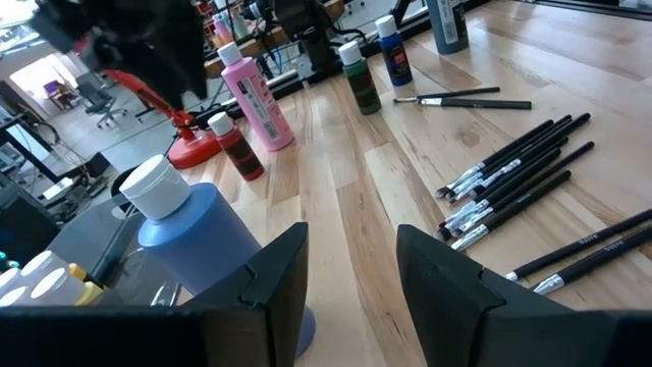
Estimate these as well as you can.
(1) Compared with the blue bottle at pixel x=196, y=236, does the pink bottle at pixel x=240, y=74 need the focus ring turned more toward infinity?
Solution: yes
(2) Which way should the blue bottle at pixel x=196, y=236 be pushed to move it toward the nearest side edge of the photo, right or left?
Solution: left
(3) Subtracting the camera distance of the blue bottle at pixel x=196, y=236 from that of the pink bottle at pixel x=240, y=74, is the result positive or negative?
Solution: positive
